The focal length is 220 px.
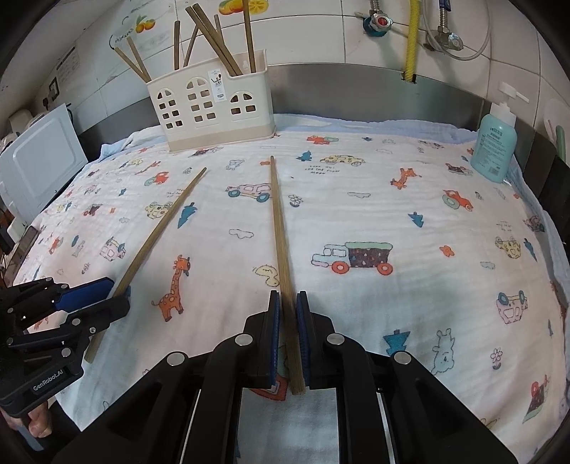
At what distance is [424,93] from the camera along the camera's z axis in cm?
27.8

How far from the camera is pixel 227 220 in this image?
0.613ft

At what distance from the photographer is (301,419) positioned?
82 mm

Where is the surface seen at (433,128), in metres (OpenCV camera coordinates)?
(0.287, -0.221, 0.308)

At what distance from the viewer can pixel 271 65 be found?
311 millimetres

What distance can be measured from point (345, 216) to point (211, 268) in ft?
0.37

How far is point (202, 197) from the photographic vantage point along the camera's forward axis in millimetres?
215

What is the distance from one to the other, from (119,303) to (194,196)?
0.445 feet

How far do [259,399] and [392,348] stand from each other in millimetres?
76

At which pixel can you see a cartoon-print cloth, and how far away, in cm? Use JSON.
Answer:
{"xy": [392, 214], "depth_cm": 17.1}

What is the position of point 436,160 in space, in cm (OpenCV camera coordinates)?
(21.3, -11.6, 23.7)

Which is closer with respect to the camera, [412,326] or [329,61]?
[412,326]

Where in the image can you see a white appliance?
(36, 161)

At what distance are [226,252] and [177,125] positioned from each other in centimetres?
27.1

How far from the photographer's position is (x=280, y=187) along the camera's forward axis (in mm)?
209

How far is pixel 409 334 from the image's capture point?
0.10 m

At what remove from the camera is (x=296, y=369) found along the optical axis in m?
0.10

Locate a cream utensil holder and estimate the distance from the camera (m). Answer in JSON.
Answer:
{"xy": [210, 107], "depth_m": 0.266}

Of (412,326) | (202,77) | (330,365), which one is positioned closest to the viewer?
(330,365)

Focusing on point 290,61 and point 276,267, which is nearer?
point 276,267

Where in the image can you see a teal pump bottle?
[495, 143]
